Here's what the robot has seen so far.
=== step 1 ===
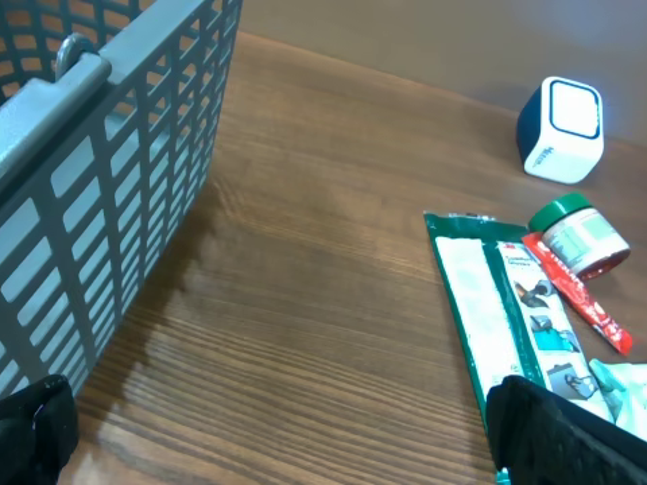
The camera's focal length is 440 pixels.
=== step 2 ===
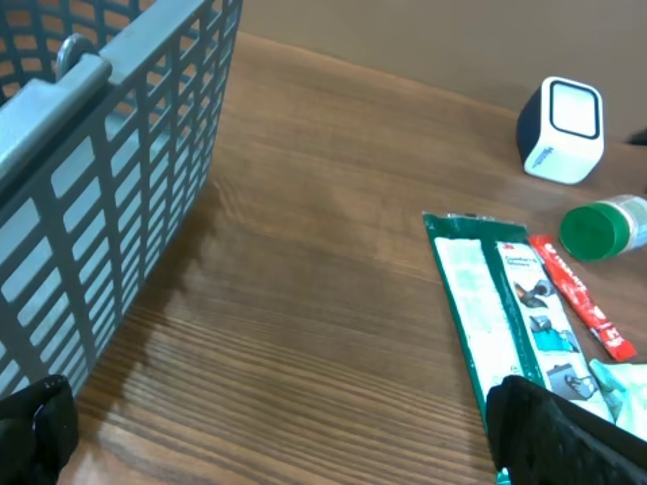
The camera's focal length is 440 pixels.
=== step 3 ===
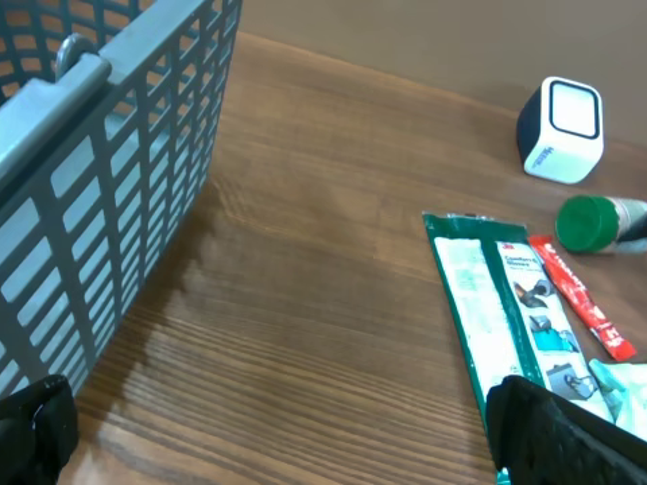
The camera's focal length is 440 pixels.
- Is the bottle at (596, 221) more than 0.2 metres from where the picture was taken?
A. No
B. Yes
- B
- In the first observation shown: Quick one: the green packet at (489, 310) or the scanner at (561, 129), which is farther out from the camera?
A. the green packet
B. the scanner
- B
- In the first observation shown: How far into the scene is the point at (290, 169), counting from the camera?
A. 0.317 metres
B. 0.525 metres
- B
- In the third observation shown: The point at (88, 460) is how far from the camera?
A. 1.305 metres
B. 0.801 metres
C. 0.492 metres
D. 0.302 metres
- D
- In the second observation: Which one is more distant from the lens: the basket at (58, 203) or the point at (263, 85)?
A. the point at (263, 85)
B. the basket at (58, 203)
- A
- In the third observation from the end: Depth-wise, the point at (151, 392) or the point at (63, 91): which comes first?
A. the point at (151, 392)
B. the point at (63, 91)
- B
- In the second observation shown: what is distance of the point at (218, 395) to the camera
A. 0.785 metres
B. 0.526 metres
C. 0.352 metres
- C
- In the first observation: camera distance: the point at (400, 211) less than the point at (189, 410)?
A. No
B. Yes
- A
